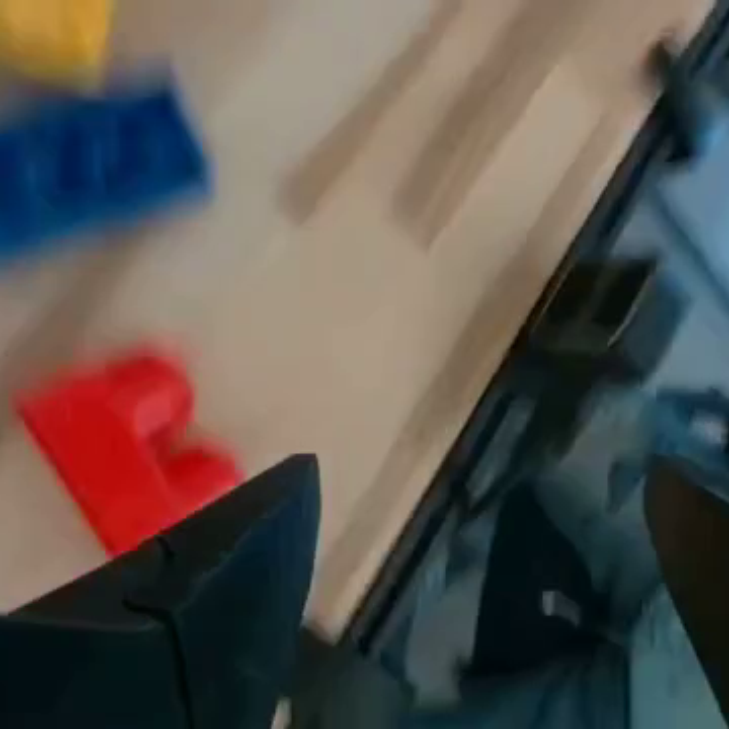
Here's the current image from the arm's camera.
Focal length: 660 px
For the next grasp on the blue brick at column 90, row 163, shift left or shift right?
left

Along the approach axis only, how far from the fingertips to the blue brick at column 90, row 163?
7.9cm

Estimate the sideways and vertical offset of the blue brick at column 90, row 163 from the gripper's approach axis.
left by 9.9cm / up by 4.8cm

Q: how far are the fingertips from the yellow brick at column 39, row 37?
15.4cm

